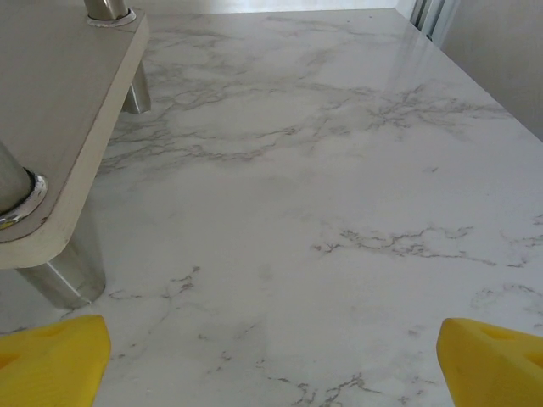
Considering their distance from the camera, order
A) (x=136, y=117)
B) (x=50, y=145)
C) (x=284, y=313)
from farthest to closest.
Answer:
(x=136, y=117) > (x=284, y=313) > (x=50, y=145)

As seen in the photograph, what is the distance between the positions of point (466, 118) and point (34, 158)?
0.298 meters

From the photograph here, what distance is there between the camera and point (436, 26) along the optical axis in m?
0.420

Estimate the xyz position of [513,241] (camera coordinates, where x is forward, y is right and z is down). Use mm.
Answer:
(194, 142, 21)

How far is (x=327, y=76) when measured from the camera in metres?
0.308

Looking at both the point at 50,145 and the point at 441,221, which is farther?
the point at 441,221

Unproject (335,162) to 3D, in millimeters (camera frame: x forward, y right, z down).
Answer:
(232, 45, -30)

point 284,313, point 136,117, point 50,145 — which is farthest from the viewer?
point 136,117

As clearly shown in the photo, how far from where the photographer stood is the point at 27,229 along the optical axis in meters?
0.108

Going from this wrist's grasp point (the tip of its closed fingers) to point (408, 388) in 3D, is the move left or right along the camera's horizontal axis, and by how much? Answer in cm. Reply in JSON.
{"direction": "right", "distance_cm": 5.8}

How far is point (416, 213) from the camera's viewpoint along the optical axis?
20.5 cm

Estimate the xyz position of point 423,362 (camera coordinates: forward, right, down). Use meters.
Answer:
(0.148, 0.068, 0.070)

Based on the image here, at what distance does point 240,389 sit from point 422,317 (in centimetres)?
9.3

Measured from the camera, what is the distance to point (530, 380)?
0.204ft

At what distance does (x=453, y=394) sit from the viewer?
0.087 metres

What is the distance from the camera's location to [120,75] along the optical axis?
0.178 meters

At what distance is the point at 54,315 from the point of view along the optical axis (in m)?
0.155

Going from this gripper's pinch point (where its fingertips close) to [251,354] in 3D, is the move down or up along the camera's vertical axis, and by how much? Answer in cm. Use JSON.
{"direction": "down", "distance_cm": 3.0}

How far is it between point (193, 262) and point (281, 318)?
0.180 ft

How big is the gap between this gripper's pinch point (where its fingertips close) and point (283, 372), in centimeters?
6.1

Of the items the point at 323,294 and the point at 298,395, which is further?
the point at 323,294

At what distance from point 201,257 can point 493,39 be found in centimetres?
38.6

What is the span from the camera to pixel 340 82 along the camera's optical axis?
303mm

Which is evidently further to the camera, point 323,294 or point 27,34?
point 27,34

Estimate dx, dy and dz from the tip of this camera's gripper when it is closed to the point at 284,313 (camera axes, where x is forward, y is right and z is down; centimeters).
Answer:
(6.7, 0.6, 1.5)

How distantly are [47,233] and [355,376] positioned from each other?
0.133 meters

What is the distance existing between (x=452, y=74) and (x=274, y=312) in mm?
300
